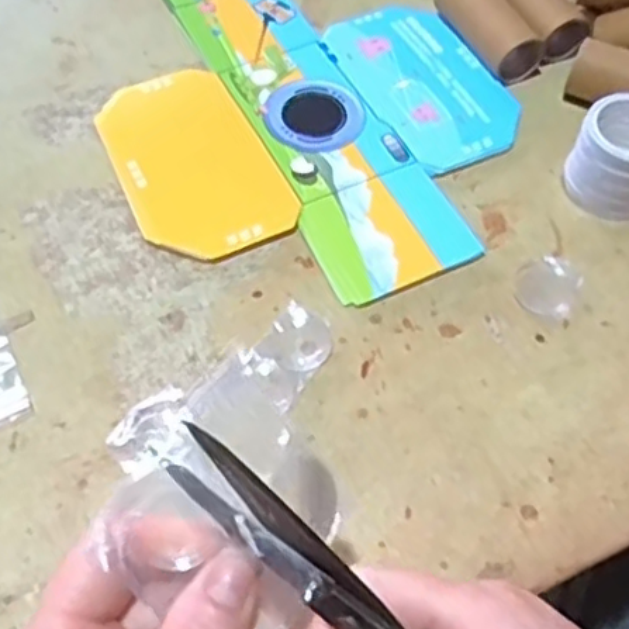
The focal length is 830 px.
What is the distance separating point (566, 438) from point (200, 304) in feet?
0.58

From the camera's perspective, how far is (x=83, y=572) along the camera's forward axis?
0.768 feet

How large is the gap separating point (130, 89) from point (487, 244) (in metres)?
0.22

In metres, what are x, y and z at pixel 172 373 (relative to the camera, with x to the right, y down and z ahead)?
(-0.065, 0.027, 0.379)

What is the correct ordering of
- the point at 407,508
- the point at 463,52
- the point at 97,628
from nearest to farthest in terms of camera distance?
the point at 97,628 → the point at 407,508 → the point at 463,52

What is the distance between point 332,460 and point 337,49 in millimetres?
256

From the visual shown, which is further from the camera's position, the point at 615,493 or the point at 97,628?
the point at 615,493

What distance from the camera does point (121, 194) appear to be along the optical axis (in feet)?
1.41

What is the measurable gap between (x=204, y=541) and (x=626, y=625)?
415mm

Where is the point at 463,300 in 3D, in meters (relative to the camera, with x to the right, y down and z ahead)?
(0.073, -0.007, 0.406)

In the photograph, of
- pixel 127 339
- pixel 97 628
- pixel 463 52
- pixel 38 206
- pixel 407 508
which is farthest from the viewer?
pixel 463 52

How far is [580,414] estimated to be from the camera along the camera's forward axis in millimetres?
376

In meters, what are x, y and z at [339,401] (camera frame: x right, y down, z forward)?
(0.011, 0.039, 0.374)

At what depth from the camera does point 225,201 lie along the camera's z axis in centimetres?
42.5

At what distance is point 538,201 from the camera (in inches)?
17.29

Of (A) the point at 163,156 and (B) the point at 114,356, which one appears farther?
(A) the point at 163,156

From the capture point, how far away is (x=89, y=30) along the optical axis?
49.9 cm

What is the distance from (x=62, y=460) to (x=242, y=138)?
0.639 feet

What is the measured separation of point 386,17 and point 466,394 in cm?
25.3

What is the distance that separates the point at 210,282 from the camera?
0.41m

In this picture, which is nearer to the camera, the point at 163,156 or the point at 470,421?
the point at 470,421

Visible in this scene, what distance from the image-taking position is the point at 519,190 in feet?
1.46

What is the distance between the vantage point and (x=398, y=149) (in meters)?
0.45
